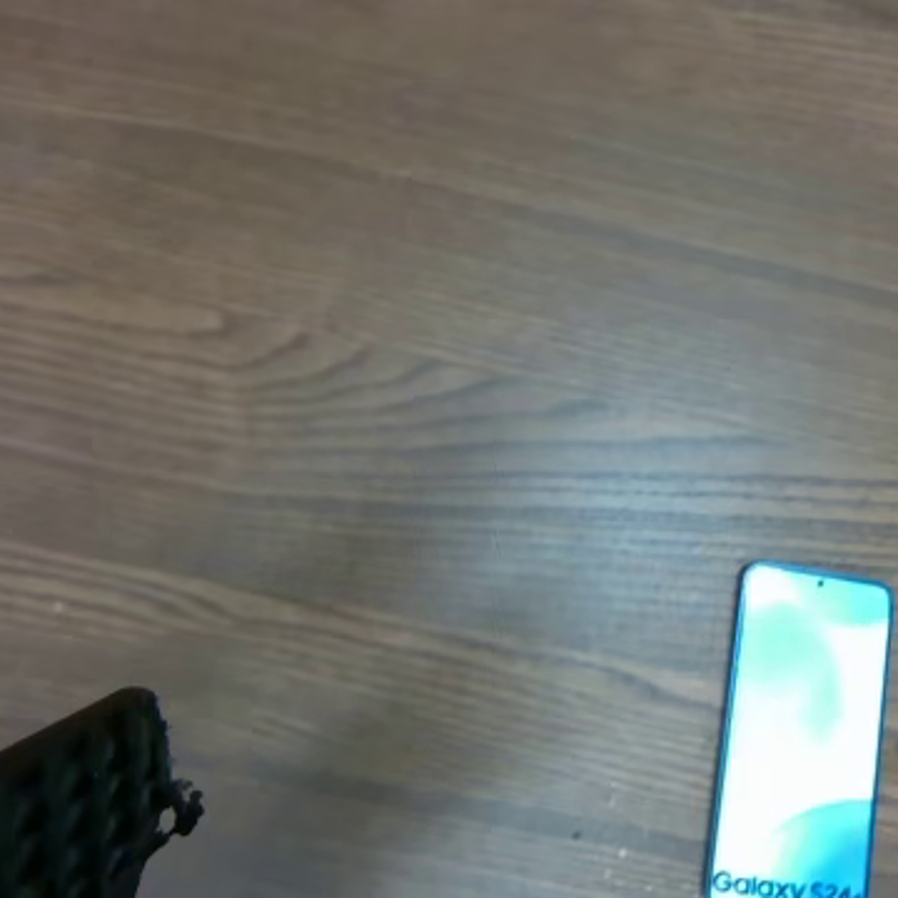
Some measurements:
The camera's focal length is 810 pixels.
[request] Current distance from fingertips to the phone?
[reply] 32 centimetres.
